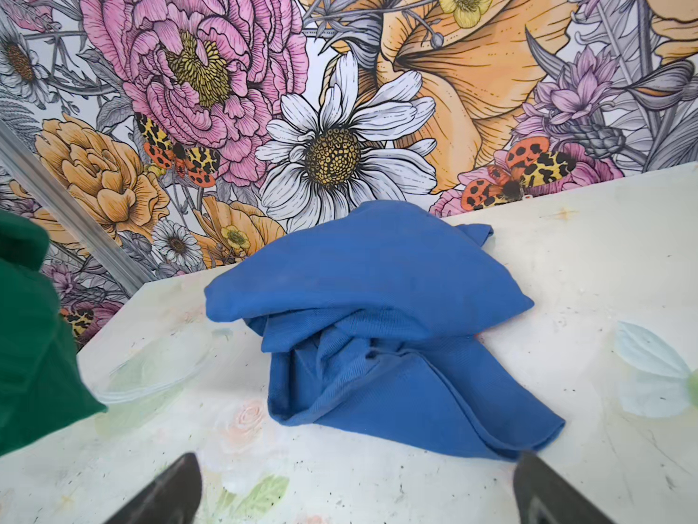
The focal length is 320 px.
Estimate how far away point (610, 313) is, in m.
0.29
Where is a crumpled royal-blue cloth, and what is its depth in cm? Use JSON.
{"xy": [378, 293], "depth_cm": 27.0}
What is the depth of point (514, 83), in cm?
40.1
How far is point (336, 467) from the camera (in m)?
0.28
